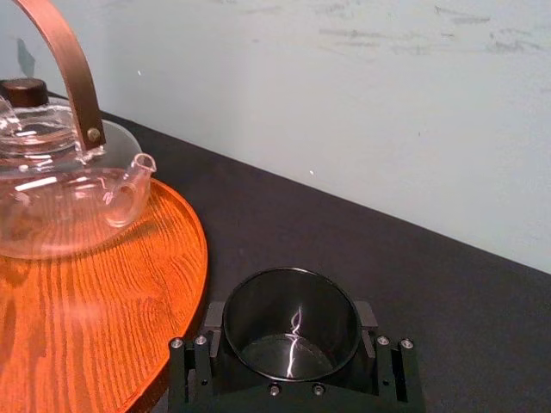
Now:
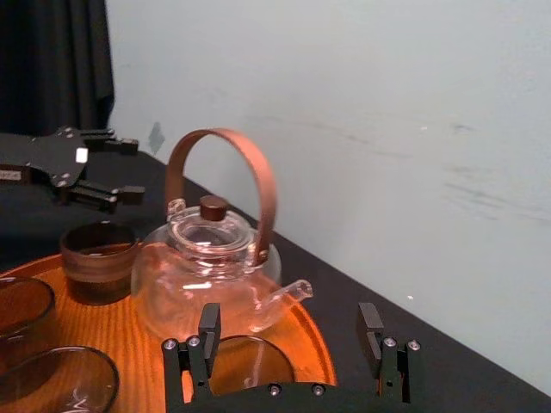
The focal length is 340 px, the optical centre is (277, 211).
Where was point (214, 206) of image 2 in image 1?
[22, 86]
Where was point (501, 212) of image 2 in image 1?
[378, 49]
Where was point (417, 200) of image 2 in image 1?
[297, 60]
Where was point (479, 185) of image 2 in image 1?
[353, 23]
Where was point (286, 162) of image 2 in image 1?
[161, 51]
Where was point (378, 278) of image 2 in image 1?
[278, 160]
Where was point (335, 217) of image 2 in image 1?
[224, 103]
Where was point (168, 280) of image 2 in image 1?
out of view
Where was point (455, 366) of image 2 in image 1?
[351, 226]
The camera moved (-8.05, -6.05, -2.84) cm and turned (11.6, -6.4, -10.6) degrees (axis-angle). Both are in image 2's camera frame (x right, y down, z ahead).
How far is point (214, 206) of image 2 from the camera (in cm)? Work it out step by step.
Same point in image 1: (22, 86)
Lens distortion: small
Without the rotation = (22, 86) rotated by (-11.6, 6.4, 10.6) degrees = (107, 130)
Shift in x = 107 - 214 = -107 px
Pixels from centre = 107 - 277 = -170 px
Depth = (focal length * move right - pixels from centre * move ahead) / shift = (340 * (-8.05) - (-170) * (-2.84)) / (-107) = (-2737 - 482.8) / (-107) = -3219.8 / (-107) = 30.1 cm
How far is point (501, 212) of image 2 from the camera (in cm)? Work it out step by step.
Same point in image 1: (378, 49)
Lens distortion: small
Without the rotation = (378, 49) rotated by (-11.6, 6.4, 10.6) degrees = (434, 145)
Shift in x = 434 - 501 = -67 px
Pixels from centre = 434 - 277 = 157 px
Depth = (focal length * move right - pixels from centre * move ahead) / shift = (340 * (-8.05) - 157 * (-2.84)) / (-67) = (-2737 - (-445.88)) / (-67) = -2291.12 / (-67) = 34.2 cm
